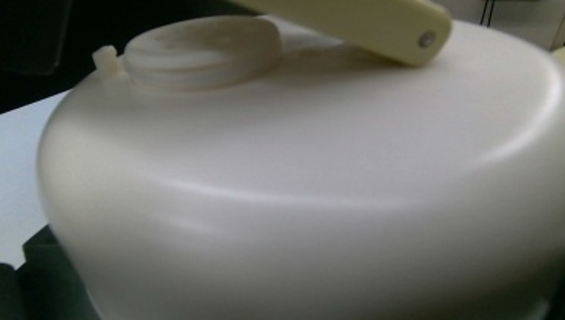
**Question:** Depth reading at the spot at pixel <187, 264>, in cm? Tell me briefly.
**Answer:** About 5 cm from the camera.

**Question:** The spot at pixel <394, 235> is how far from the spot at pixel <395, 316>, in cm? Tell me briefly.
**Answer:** approx 1 cm

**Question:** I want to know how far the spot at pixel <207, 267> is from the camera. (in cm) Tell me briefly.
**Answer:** The spot at pixel <207, 267> sits about 5 cm away.

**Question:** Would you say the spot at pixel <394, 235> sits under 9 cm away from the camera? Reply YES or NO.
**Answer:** YES.

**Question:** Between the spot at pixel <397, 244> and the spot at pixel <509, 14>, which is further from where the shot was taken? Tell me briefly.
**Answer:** The spot at pixel <509, 14>, by depth.

